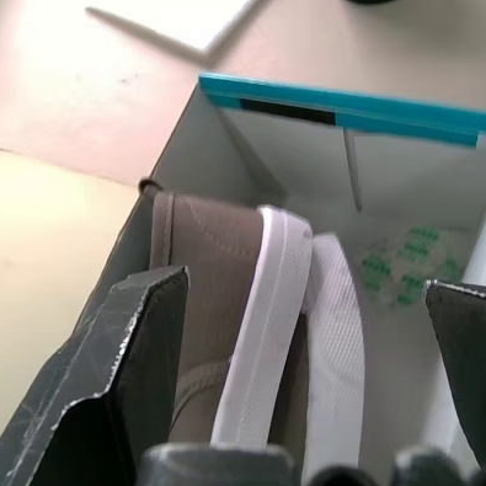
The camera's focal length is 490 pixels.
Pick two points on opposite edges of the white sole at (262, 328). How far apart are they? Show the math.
Real span ≈ 1.9 cm
Edges: (242, 324), (292, 335)
Span in the image = √((292 - 242)² + (335 - 324)²) = 51 px
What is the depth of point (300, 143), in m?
0.22
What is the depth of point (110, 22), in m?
0.39
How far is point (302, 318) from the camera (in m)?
0.18
